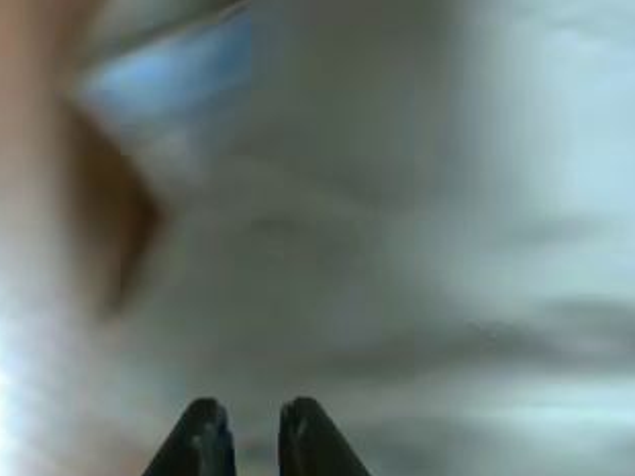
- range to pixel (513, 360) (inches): 8
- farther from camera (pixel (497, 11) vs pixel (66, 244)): pixel (497, 11)
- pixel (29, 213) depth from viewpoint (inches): 6
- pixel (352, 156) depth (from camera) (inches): 7
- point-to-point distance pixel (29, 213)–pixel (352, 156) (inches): 3
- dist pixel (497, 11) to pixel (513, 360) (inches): 4
